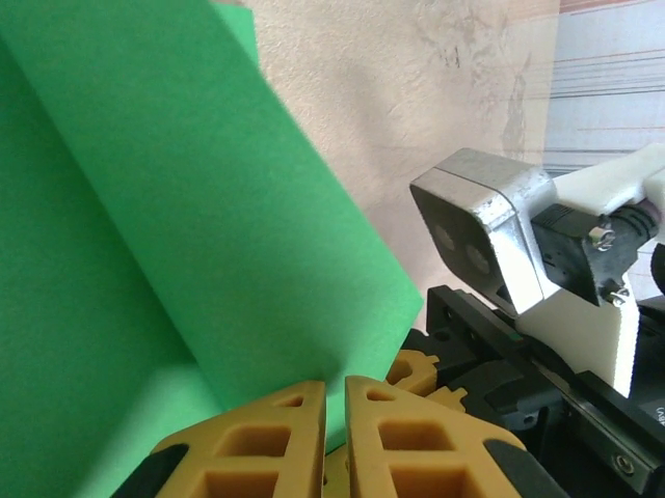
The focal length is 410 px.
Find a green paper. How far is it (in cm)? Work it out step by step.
Position in the image: (273, 277)
Endpoints: (129, 248), (306, 142)
Size in pixels = √((306 - 129)² + (248 - 142)²) = 206 px
Real size ≈ 3.9 cm
Distance from the camera = focal length × real size / size in pixels = 410 × 3.9 / 206 = 7.8 cm
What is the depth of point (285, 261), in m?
0.08
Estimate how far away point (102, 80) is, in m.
0.06
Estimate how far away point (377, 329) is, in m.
0.10
